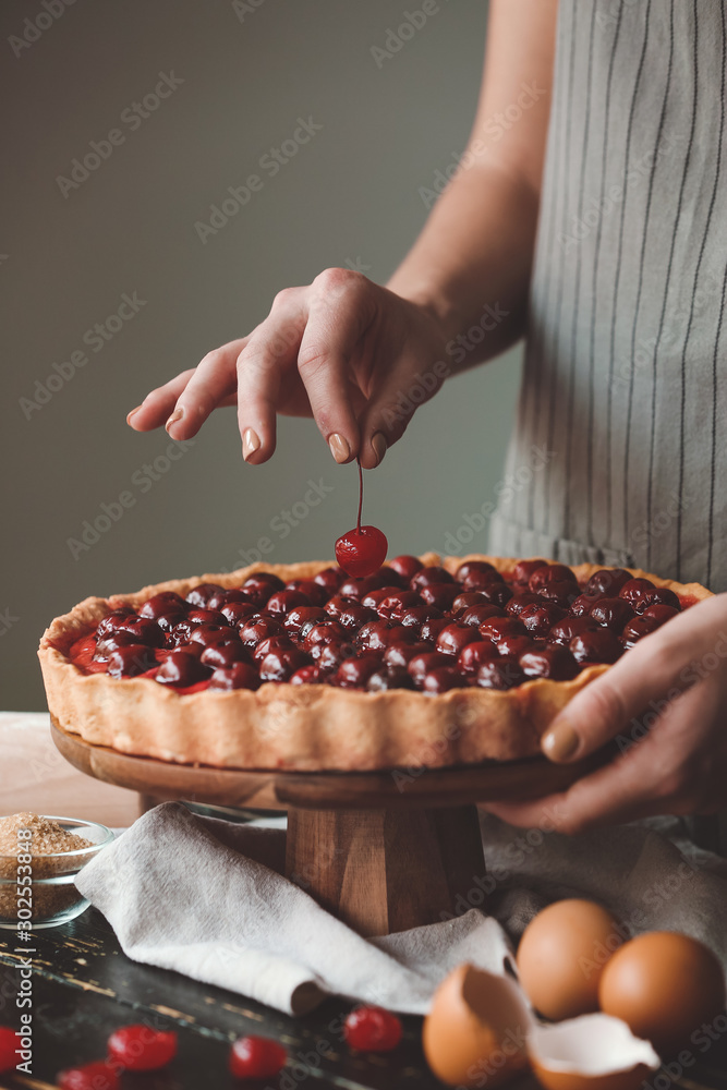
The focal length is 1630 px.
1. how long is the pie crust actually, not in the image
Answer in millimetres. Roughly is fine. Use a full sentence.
In real life, the pie crust is about 251 mm long.
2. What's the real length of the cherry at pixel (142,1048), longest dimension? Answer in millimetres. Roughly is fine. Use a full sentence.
The overall length of the cherry at pixel (142,1048) works out to 23 mm.
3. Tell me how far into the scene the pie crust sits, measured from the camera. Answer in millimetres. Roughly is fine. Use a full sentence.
From the viewpoint of this photo, the pie crust is 606 mm away.
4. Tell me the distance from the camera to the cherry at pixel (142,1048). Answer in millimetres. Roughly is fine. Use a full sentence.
The distance from the camera to the cherry at pixel (142,1048) is 562 mm.
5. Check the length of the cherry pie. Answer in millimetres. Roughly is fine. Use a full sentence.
End to end, the cherry pie spans about 270 mm.
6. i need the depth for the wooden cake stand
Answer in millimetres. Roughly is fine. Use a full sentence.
The wooden cake stand lies at roughly 655 mm from the camera.
